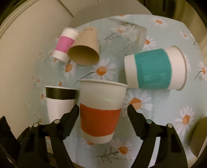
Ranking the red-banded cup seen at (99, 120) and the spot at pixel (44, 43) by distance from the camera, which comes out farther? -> the spot at pixel (44, 43)
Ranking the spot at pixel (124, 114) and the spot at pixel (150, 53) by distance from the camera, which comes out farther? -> the spot at pixel (124, 114)
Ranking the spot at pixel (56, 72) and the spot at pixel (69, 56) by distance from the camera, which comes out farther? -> the spot at pixel (56, 72)
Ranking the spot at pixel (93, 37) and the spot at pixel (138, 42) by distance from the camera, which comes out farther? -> the spot at pixel (93, 37)
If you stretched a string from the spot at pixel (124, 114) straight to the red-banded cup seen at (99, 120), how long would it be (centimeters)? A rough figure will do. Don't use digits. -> seven centimetres
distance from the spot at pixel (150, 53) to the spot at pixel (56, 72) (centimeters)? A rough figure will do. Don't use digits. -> twenty-six centimetres
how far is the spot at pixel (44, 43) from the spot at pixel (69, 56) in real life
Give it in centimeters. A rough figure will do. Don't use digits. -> eighty-four centimetres
